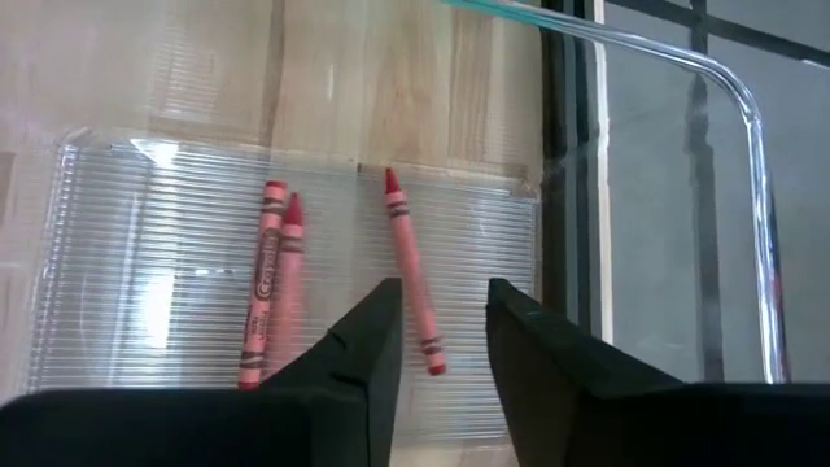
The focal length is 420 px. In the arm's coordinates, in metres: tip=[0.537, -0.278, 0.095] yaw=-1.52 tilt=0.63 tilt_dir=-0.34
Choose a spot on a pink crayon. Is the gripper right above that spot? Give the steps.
Pink crayon: at (416, 289)
Where the gripper would land: (384, 311)
Offset right in the picture ≈ 0.014 m
Offset up in the picture ≈ 0.009 m
Picture right, in the arm's axes = (cos(yaw), sin(yaw)) = (cos(-1.52), sin(-1.52)) = (0.051, -0.999)
Picture up, in the arm's axes = (-sin(yaw), cos(yaw)) = (0.999, 0.051)
Move = offset right × picture right + offset up × picture up = 0.014 × (0.051, -0.999) + 0.009 × (0.999, 0.051) = (0.010, -0.014) m
Target = tip + move = (0.537, -0.278) + (0.010, -0.014) = (0.547, -0.292) m
Distance to move = √(0.010² + (-0.014)²) = 0.017 m
Lined up (within 0.02 m)? 0.017 < 0.02, so yes
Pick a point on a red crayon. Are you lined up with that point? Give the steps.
Red crayon: at (252, 361)
Where the gripper would land: (384, 311)
Offset right in the picture ≈ -0.055 m
Offset up in the picture ≈ -0.020 m
Picture right, in the arm's axes = (cos(yaw), sin(yaw)) = (cos(-1.52), sin(-1.52)) = (0.051, -0.999)
Picture up, in the arm's axes = (-sin(yaw), cos(yaw)) = (0.999, 0.051)
Move = offset right × picture right + offset up × picture up = -0.055 × (0.051, -0.999) + (-0.020) × (0.999, 0.051) = (-0.023, 0.054) m
Target = tip + move = (0.537, -0.278) + (-0.023, 0.054) = (0.514, -0.224) m
Distance to move = √((-0.023)² + 0.054²) = 0.059 m
Lined up (within 0.02 m)? 0.059 ≥ 0.02, so no
